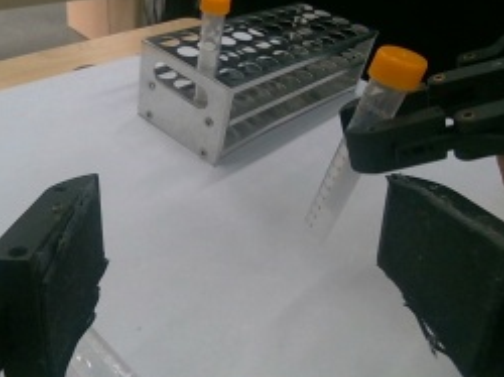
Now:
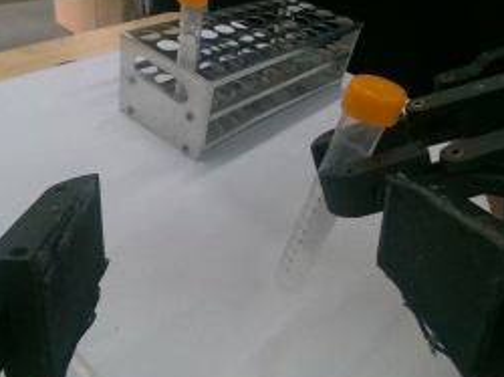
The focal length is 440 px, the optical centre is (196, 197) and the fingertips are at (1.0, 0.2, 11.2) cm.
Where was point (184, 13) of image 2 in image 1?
[205, 20]
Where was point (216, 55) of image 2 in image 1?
[235, 61]
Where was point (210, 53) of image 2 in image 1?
[227, 59]
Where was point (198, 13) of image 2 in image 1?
[219, 21]
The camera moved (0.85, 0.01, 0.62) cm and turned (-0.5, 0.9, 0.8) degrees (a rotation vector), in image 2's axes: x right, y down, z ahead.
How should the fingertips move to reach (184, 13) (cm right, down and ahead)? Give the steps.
Same point in image 1: (205, 20)
Lens distortion: small
Without the rotation = (205, 20) rotated by (0.5, -0.9, -0.8) degrees = (196, 15)
Parallax in x = 196 - 184 = 12 px
Pixels from centre = 196 - 196 = 0 px
Depth = (focal length * move right - pixels from centre * move ahead) / parallax = (440 * 0.85 - 0 * 0.62) / 12 = (374 - 0) / 12 = 374 / 12 = 31.2 cm
Right of the camera ~ -0.9 cm
Down from the camera ~ -13.2 cm
From the fingertips = (right, down, depth) - fingertips = (-0.9, -13.2, 31.2) - (1.0, 0.2, 11.2) = (-1.9, -13.4, 20.0) cm
Is that point where the fingertips would close? no
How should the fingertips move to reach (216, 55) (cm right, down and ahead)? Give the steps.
Same point in image 1: (235, 61)
Lens distortion: small
Without the rotation = (235, 61) rotated by (0.5, -0.9, -0.8) degrees = (226, 56)
Parallax in x = 226 - 216 = 10 px
Pixels from centre = 226 - 196 = 30 px
Depth = (focal length * move right - pixels from centre * move ahead) / parallax = (440 * 0.85 - 30 * 0.62) / 10 = (374 - 18.6) / 10 = 355.4 / 10 = 35.5 cm
Right of the camera = (x - centre x) * depth / focal length = (216 - 196) * 35.5 / 440 = 1.6 cm
Down from the camera = (y - centre y) * depth / focal length = (55 - 197) * 35.5 / 440 = -11.5 cm
From the fingertips = (right, down, depth) - fingertips = (1.6, -11.5, 35.5) - (1.0, 0.2, 11.2) = (0.6, -11.7, 24.3) cm
Is that point where the fingertips would close? no
